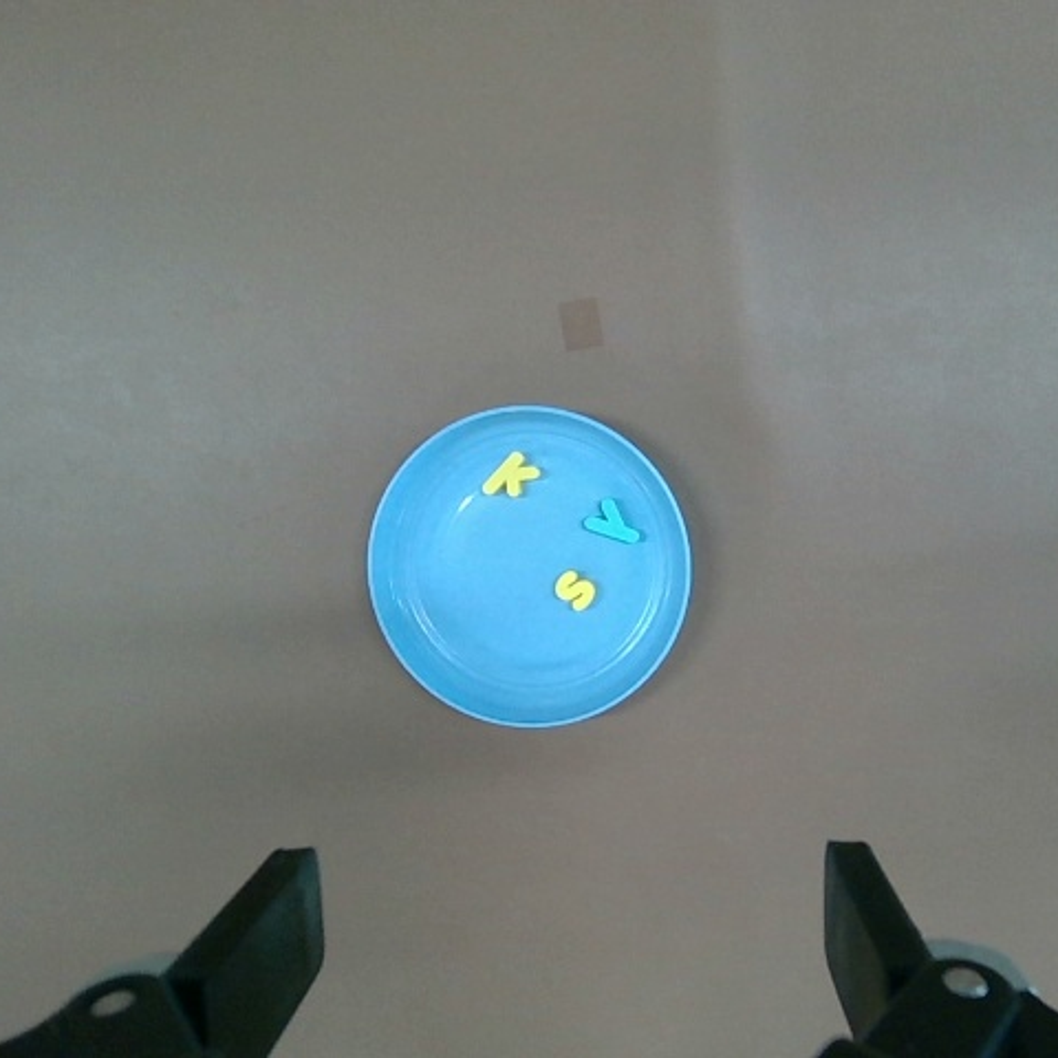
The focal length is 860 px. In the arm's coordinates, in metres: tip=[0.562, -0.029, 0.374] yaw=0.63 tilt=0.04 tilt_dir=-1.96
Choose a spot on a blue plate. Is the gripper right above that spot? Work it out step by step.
Blue plate: at (532, 605)
Going straight down, the gripper lands at: (637, 571)
Gap right in the image: about -0.067 m
Gap up in the image: about -0.021 m
Image right, in the arm's axes = (cos(yaw), sin(yaw)) = (cos(0.63), sin(0.63)) = (0.808, 0.589)
Image up, in the arm's axes = (-sin(yaw), cos(yaw)) = (-0.589, 0.808)
Move = gap right * image right + gap up * image up = -0.067 * (0.808, 0.589) + (-0.021) * (-0.589, 0.808) = (-0.042, -0.056) m
New position = tip + move = (0.562, -0.029) + (-0.042, -0.056) = (0.520, -0.085) m
Length of the move = sqrt((-0.042)^2 + (-0.056)^2) = 0.070 m
Lined up (within 0.02 m)? 0.070 >= 0.02, so no
